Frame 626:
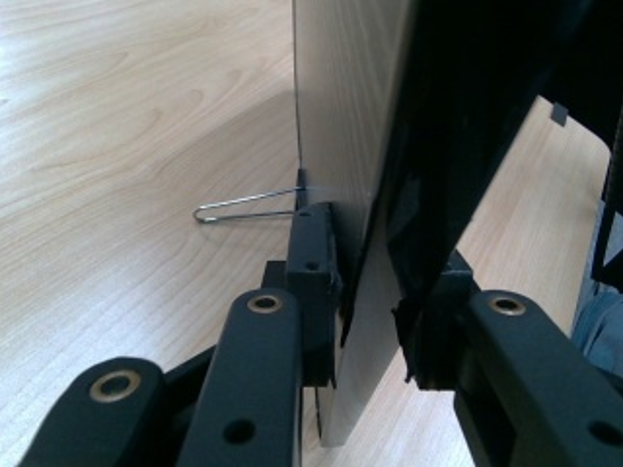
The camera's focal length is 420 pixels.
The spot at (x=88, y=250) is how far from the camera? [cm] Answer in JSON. {"answer_cm": 24.0}
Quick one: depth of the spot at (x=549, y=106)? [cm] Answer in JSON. {"answer_cm": 53.7}
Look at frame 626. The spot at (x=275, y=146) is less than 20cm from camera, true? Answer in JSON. {"answer": false}
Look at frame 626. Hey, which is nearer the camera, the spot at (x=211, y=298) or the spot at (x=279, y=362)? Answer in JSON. {"answer": "spot at (x=279, y=362)"}
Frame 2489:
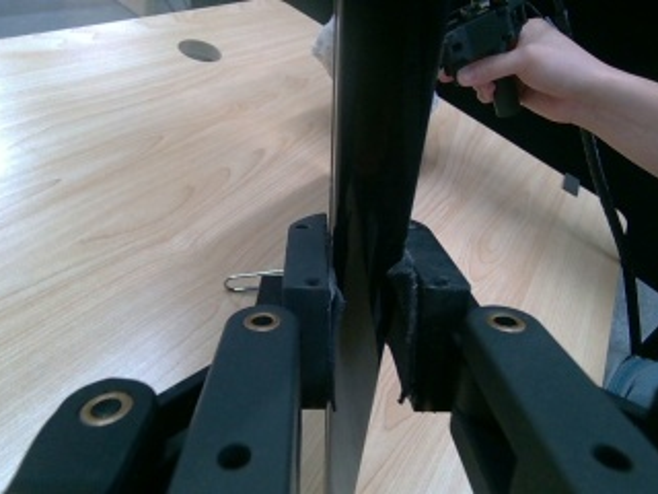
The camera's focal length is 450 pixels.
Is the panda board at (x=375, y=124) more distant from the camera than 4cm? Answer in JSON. {"answer": true}
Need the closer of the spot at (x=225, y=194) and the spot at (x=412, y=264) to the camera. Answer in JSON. {"answer": "spot at (x=412, y=264)"}
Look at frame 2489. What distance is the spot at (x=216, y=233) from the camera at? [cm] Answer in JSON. {"answer_cm": 33.1}
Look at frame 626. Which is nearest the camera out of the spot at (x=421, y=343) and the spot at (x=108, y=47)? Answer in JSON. {"answer": "spot at (x=421, y=343)"}
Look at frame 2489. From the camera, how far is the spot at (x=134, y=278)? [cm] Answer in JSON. {"answer_cm": 28.3}
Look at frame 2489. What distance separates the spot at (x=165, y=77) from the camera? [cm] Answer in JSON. {"answer_cm": 44.4}
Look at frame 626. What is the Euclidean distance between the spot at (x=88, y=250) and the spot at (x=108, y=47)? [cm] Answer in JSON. {"answer_cm": 18.5}
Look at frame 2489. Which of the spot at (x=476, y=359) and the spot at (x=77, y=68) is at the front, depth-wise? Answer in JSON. {"answer": "spot at (x=476, y=359)"}
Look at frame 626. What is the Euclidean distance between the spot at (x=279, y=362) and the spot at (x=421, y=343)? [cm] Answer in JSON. {"answer_cm": 3.2}
